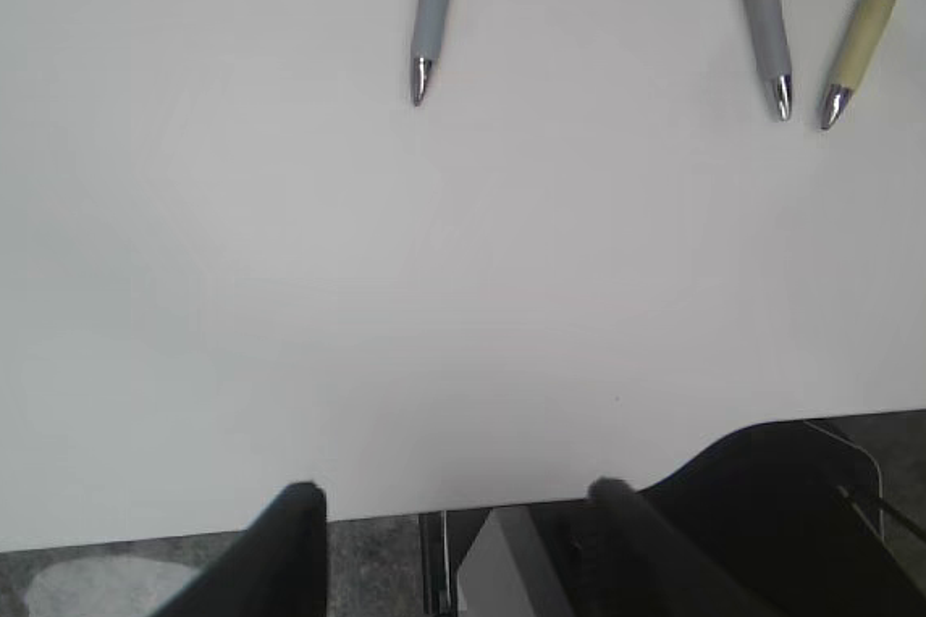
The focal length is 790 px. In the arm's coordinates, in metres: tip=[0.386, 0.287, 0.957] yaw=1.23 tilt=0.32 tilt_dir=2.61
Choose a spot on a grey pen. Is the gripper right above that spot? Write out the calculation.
Grey pen: at (761, 0)
Spot straight below the gripper: (421, 381)
Gap right in the image: about 0.128 m
Gap up in the image: about 0.146 m
Image right, in the arm's axes = (cos(yaw), sin(yaw)) = (cos(1.23), sin(1.23)) = (0.334, 0.942)
Image up, in the arm's axes = (-sin(yaw), cos(yaw)) = (-0.942, 0.334)
Move = gap right * image right + gap up * image up = 0.128 * (0.334, 0.942) + 0.146 * (-0.942, 0.334) = (-0.095, 0.169) m
New position = tip + move = (0.386, 0.287) + (-0.095, 0.169) = (0.291, 0.456) m
Distance to move = sqrt((-0.095)^2 + 0.169^2) = 0.194 m
Lined up (within 0.02 m)? 0.194 >= 0.02, so no
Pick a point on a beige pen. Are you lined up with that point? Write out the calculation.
Beige pen: at (870, 20)
Spot straight below the gripper: (421, 381)
Gap right in the image: about 0.170 m
Gap up in the image: about 0.140 m
Image right, in the arm's axes = (cos(yaw), sin(yaw)) = (cos(1.23), sin(1.23)) = (0.334, 0.942)
Image up, in the arm's axes = (-sin(yaw), cos(yaw)) = (-0.942, 0.334)
Move = gap right * image right + gap up * image up = 0.170 * (0.334, 0.942) + 0.140 * (-0.942, 0.334) = (-0.075, 0.207) m
New position = tip + move = (0.386, 0.287) + (-0.075, 0.207) = (0.311, 0.494) m
Distance to move = sqrt((-0.075)^2 + 0.207^2) = 0.220 m
Lined up (within 0.02 m)? 0.220 >= 0.02, so no
